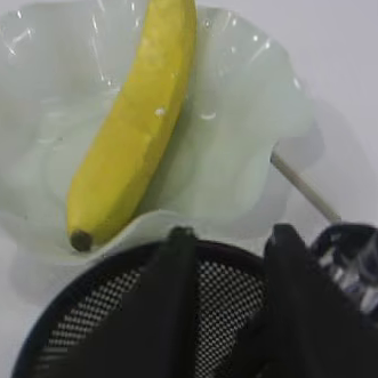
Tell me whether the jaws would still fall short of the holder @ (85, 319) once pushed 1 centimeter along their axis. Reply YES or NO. YES
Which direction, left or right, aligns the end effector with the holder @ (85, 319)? left
